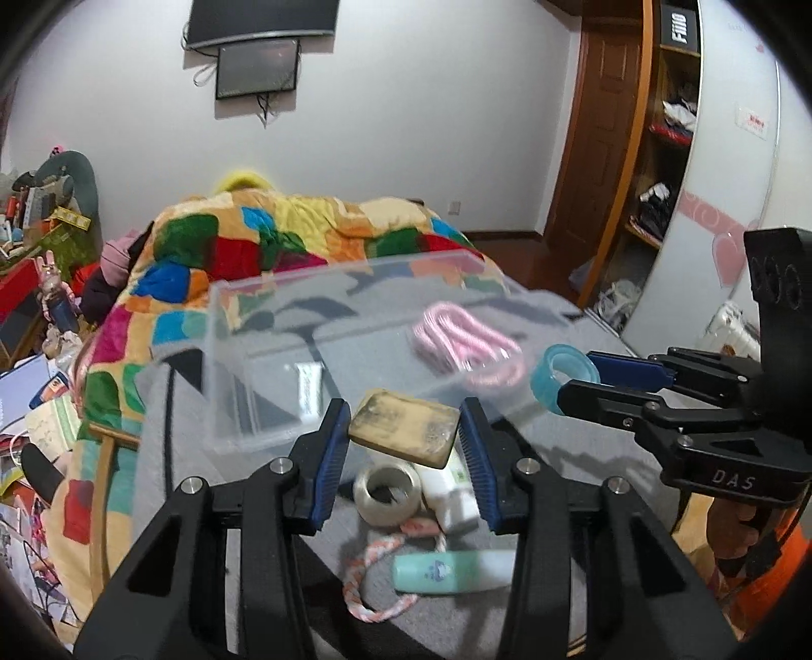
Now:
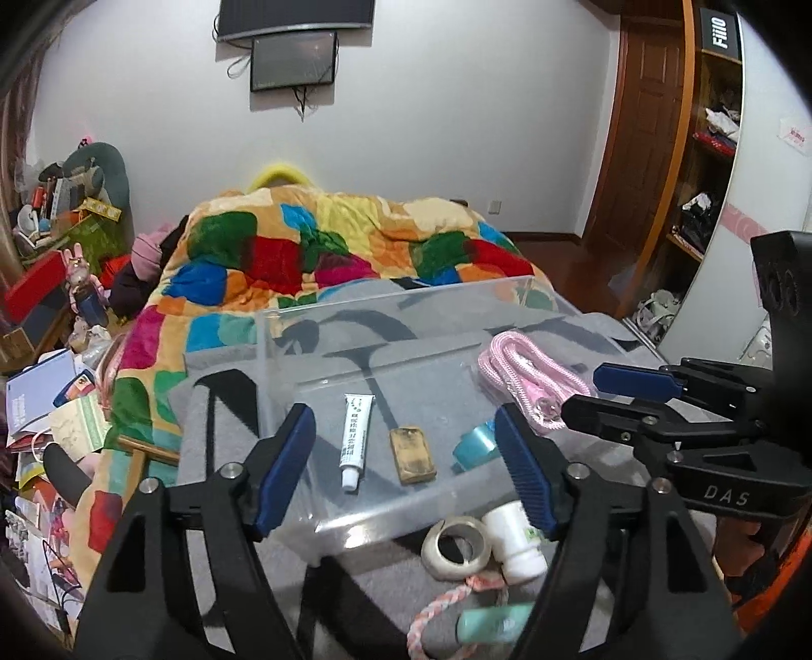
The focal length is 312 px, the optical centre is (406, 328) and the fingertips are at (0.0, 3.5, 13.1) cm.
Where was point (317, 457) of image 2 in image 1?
[260, 412]
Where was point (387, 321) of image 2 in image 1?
[336, 305]
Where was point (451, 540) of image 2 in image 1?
[385, 489]
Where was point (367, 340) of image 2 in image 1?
[314, 319]
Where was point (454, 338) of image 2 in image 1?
[395, 314]
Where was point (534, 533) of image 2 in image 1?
[463, 475]
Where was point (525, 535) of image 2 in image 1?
[454, 478]
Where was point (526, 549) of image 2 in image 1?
[456, 491]
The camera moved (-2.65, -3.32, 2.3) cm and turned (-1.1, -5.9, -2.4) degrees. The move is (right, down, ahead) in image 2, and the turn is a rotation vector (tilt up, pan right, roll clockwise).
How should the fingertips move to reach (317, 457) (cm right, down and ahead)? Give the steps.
Match in image 1: (260, 412)
Lens distortion: noticeable, but triangulation still works here
With the camera's turn undone = (260, 412) rotated by (1.1, 5.9, 2.4) degrees = (295, 397)
Disparity in y = 397 - 457 = -60 px
Pixels from centre = 397 - 328 = 69 px
Depth = (focal length * move down - pixels from centre * move ahead) / disparity = (312 * (-3.32) - 69 * 2.3) / (-60) = (-1035.84 - 158.7) / (-60) = -1194.54 / (-60) = 19.9 cm
Right of the camera ≈ -6.2 cm
Down from the camera ≈ 9.0 cm
From the fingertips = (right, down, depth) - fingertips = (-6.2, 9.0, 19.9) - (0.0, 3.5, 13.1) = (-6.2, 5.5, 6.8) cm
Between the fingers? no
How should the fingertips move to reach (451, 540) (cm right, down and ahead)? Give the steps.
Match in image 1: (385, 489)
Lens distortion: too large to triangulate
Depth by eye ≈ 16.0 cm
Right of the camera ≈ 2.8 cm
Down from the camera ≈ 13.2 cm
From the fingertips = (right, down, depth) - fingertips = (2.8, 13.2, 16.0) - (0.0, 3.5, 13.1) = (2.8, 9.7, 2.9) cm
Between the fingers? no
